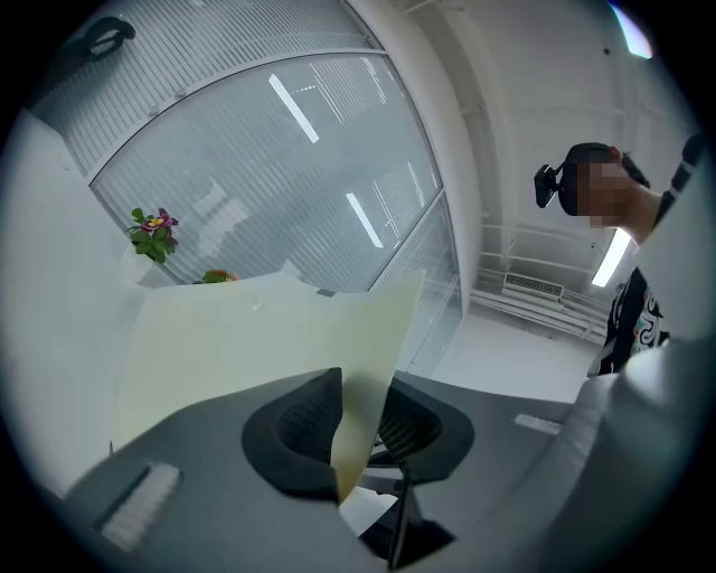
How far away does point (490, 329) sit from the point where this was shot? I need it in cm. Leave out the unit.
200.7

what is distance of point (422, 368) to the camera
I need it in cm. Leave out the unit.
166.7

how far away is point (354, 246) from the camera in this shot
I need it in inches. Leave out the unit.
30.0

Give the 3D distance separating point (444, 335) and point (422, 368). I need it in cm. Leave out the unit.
53.5

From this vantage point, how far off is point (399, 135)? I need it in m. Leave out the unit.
0.767

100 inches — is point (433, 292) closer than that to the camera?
yes

